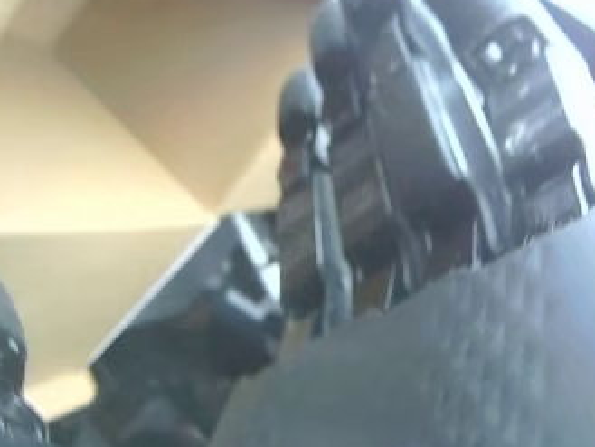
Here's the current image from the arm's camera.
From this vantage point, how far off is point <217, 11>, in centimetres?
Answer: roughly 34.1 centimetres
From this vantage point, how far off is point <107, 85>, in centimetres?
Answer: roughly 37.2 centimetres
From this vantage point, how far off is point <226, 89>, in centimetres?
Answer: roughly 34.1 centimetres
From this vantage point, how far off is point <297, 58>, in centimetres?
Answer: roughly 32.3 centimetres
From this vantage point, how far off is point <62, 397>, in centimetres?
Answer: roughly 37.4 centimetres
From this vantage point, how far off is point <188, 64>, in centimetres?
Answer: roughly 34.9 centimetres
